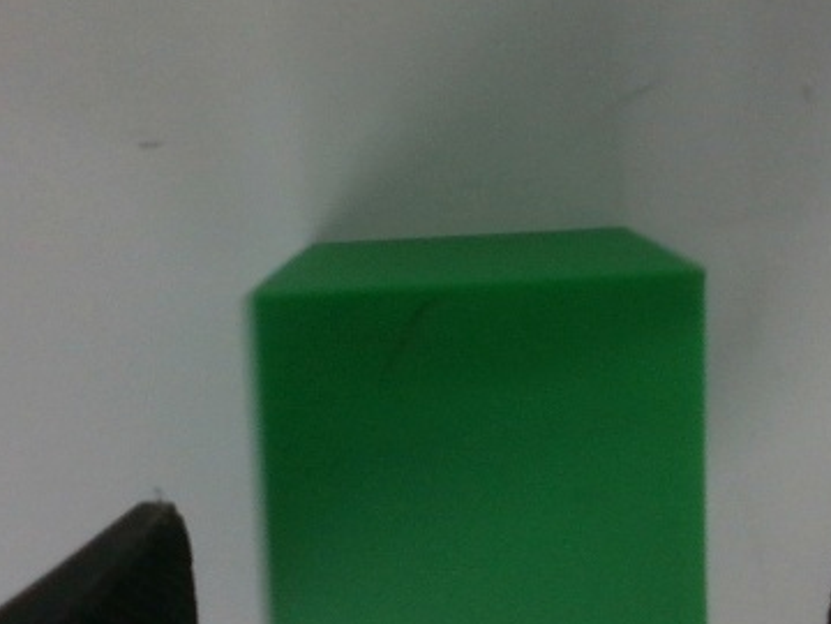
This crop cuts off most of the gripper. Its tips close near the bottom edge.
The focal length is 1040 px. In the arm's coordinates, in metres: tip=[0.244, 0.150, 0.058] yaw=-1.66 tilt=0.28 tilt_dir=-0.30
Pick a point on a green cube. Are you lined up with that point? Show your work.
Green cube: at (481, 488)
Going straight down, the gripper lands at: (501, 603)
Gap right in the picture ≈ -0.003 m
Gap up in the picture ≈ 0.014 m
Picture right, in the arm's axes = (cos(yaw), sin(yaw)) = (cos(-1.66), sin(-1.66)) = (-0.089, -0.996)
Picture up, in the arm's axes = (-sin(yaw), cos(yaw)) = (0.996, -0.089)
Move = gap right × picture right + gap up × picture up = -0.003 × (-0.089, -0.996) + 0.014 × (0.996, -0.089) = (0.014, 0.002) m
New position = tip + move = (0.244, 0.150) + (0.014, 0.002) = (0.258, 0.152) m
Distance to move = √(0.014² + 0.002²) = 0.014 m
Lined up (within 0.02 m)? 0.014 < 0.02, so yes
